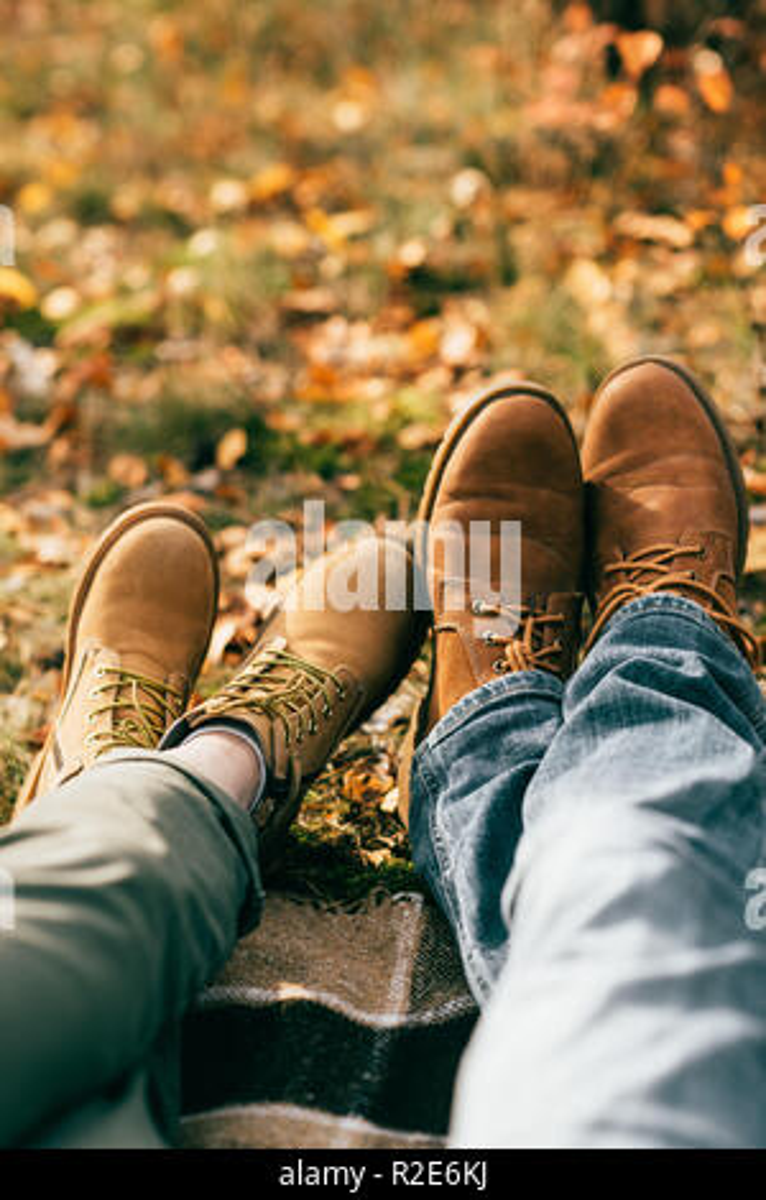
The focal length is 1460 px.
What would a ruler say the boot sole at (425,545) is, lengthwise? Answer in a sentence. The span of the boot sole at (425,545) along its longest direction is 28.6 cm.
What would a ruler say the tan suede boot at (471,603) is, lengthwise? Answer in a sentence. The span of the tan suede boot at (471,603) along its longest direction is 28.7 cm.
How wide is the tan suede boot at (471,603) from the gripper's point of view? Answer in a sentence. In reality, the tan suede boot at (471,603) is 9.9 cm wide.
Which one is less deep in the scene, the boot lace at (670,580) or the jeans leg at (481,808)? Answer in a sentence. Measured from the camera, the closer of the boot lace at (670,580) and the jeans leg at (481,808) is the jeans leg.
